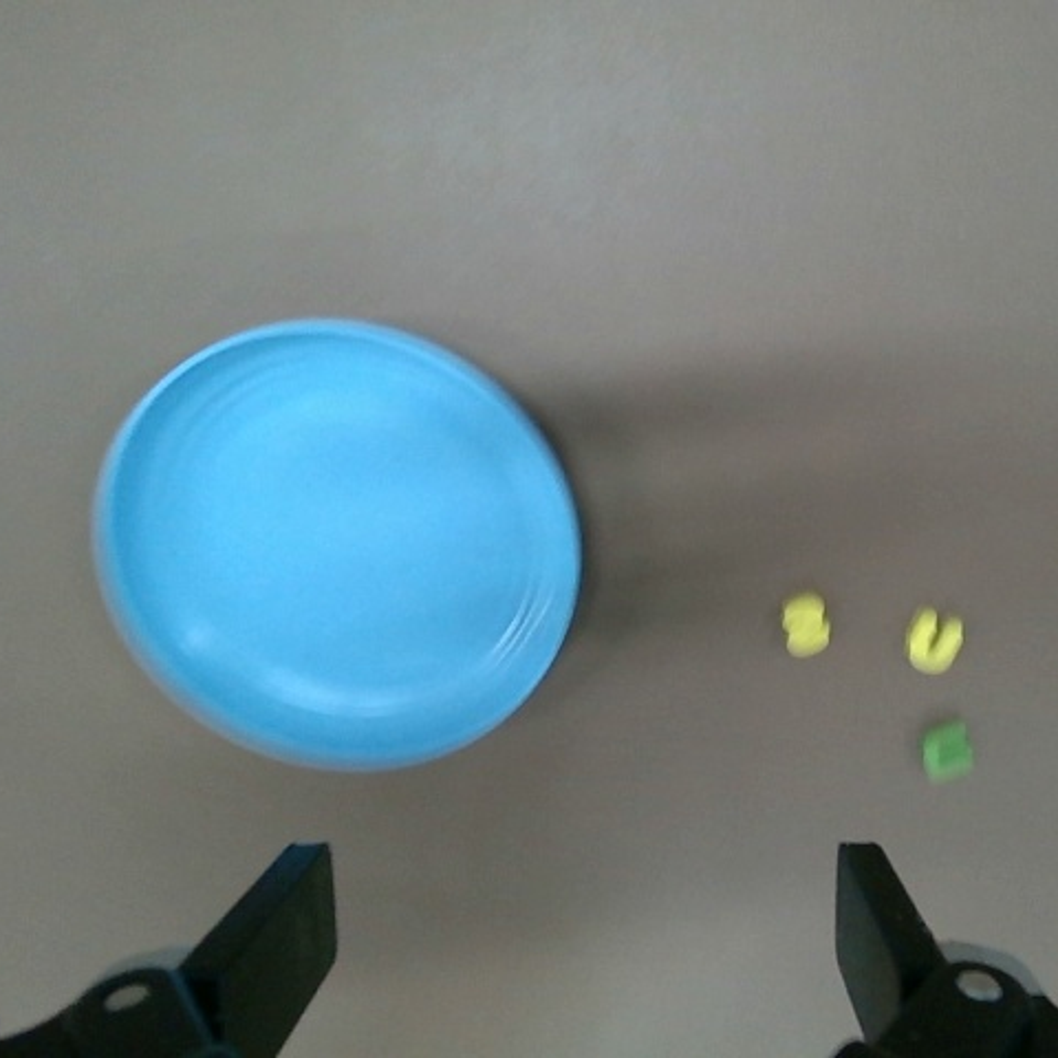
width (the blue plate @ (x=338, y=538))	198mm
